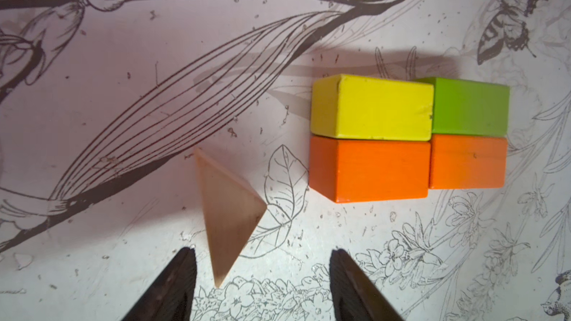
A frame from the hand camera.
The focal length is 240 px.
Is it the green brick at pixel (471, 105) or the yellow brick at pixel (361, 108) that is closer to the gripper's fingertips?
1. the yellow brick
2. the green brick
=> 1.
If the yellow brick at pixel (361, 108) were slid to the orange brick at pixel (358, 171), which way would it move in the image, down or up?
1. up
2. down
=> 2.
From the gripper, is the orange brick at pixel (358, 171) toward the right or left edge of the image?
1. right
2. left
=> 1.
